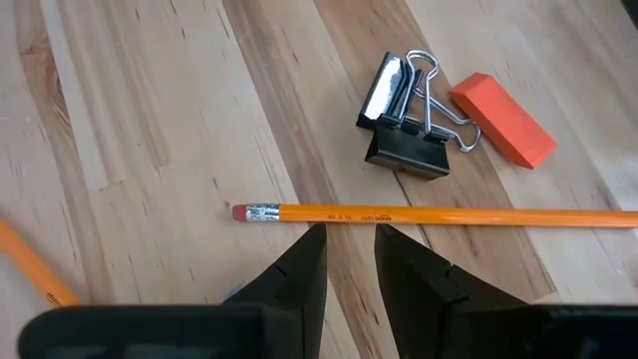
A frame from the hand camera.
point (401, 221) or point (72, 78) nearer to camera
point (401, 221)
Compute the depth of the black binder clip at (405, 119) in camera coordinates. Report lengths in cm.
14 cm
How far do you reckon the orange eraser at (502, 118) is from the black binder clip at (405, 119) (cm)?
4 cm
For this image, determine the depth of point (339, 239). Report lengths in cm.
14 cm
